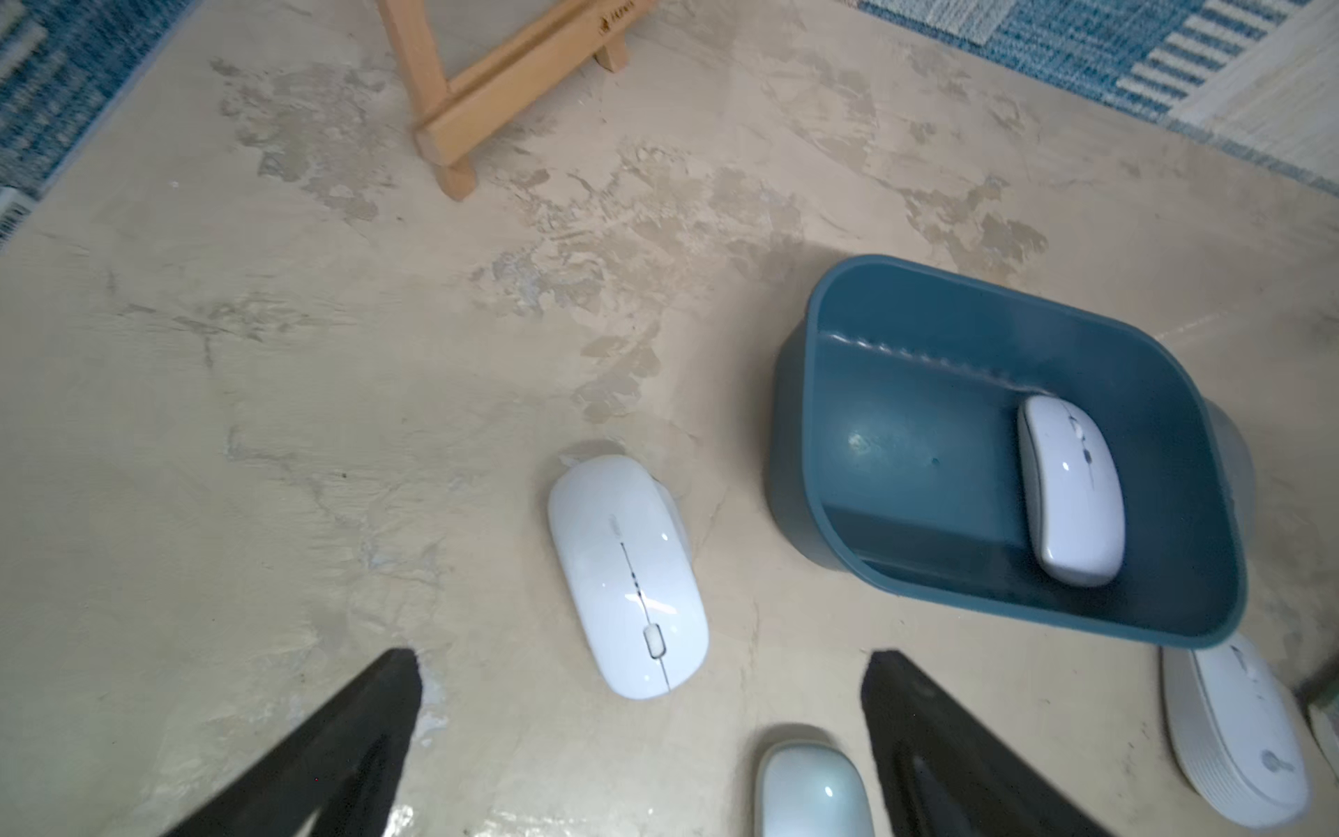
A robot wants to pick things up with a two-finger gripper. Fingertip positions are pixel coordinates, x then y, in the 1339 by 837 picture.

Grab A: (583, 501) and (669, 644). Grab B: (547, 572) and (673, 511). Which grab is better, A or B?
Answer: B

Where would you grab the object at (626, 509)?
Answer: [[550, 606], [693, 538]]

